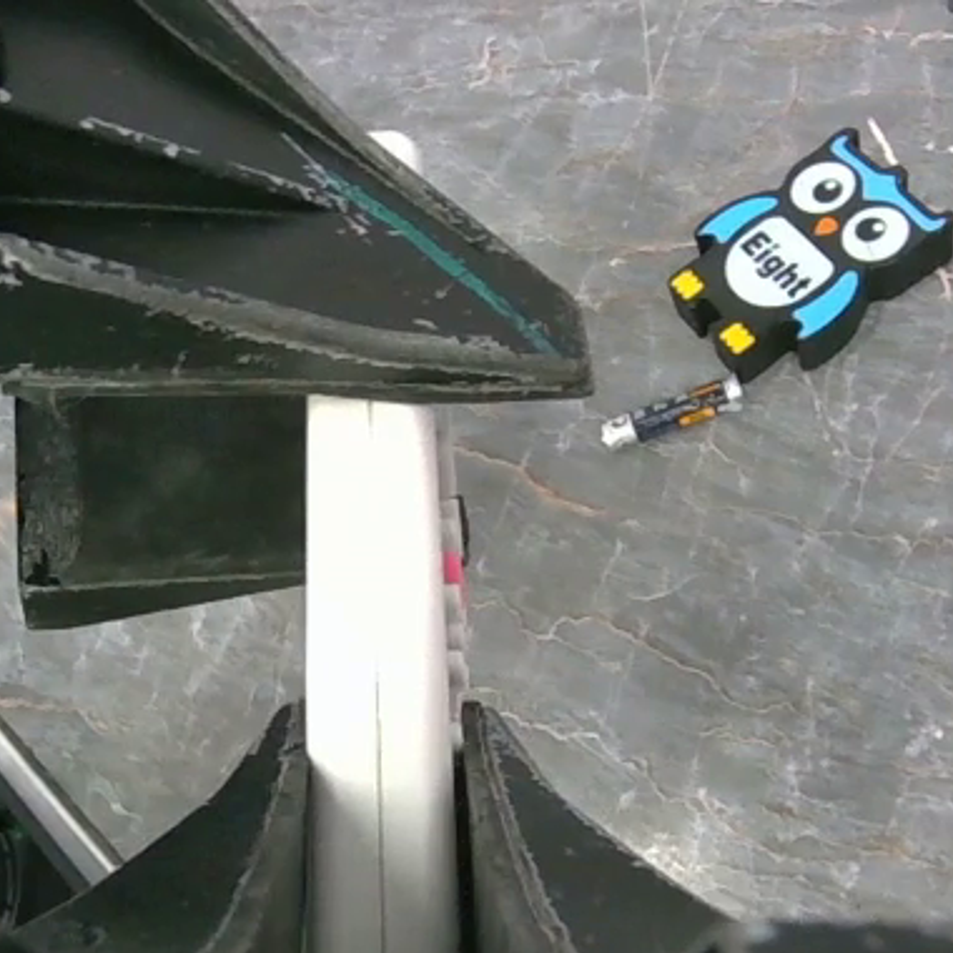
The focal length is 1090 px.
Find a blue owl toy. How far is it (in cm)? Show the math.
Position in the image: (818, 249)
Edge pixels: (709, 337), (904, 176)
Apparent size = √((904 − 709)² + (337 − 176)²) = 253 px
Actual size ≈ 7.0 cm
Depth = focal length × actual size ÷ apparent size = 1090 × 7.0 ÷ 253 = 30.2 cm
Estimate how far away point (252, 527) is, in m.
0.191
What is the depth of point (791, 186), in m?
0.318
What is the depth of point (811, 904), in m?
0.273
